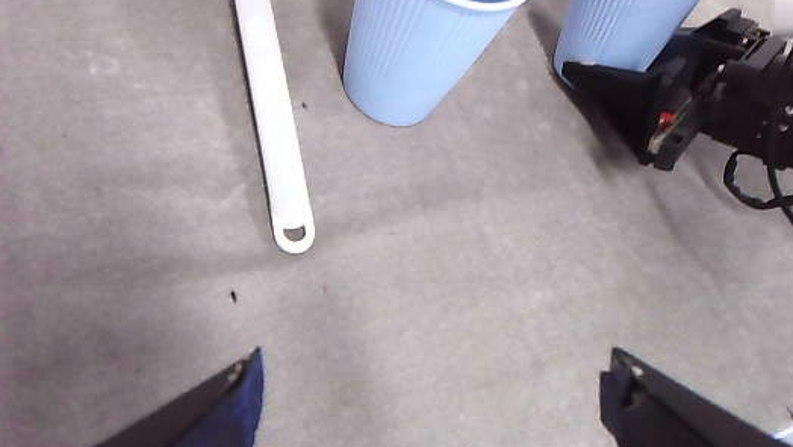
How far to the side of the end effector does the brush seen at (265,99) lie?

left by 0.09 m

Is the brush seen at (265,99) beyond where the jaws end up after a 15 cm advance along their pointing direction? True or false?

true

